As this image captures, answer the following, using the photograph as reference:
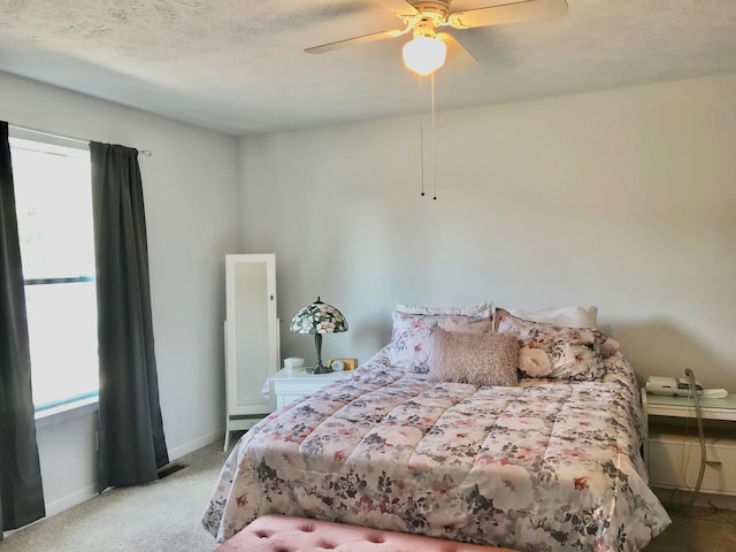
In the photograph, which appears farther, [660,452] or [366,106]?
[366,106]

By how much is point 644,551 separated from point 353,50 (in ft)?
8.66

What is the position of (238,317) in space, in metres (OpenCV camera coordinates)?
(-0.94, 0.31, 4.27)

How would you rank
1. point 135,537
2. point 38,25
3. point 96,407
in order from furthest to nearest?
1. point 96,407
2. point 135,537
3. point 38,25

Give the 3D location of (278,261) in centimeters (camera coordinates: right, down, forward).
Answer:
(-70, -11, 462)

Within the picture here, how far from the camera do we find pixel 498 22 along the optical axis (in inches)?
81.2

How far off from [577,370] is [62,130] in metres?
3.10

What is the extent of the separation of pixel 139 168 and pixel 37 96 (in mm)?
724

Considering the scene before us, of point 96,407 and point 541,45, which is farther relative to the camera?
point 96,407

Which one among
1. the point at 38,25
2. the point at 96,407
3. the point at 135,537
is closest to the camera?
the point at 38,25

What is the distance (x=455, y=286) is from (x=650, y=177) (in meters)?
1.38

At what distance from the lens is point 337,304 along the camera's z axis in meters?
4.41

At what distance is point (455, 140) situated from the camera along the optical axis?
4012mm

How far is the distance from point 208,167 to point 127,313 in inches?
54.9

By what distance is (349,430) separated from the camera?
91.4 inches

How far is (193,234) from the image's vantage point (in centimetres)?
421

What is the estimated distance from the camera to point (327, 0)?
7.14 feet

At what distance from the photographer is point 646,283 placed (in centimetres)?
357

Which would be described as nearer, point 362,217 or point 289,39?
point 289,39

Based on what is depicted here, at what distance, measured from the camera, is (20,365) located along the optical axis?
2906 mm

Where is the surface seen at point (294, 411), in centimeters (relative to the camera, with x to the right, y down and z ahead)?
(-32, 59, 257)

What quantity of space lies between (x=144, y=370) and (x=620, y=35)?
10.2 feet

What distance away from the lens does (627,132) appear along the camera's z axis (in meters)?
3.59
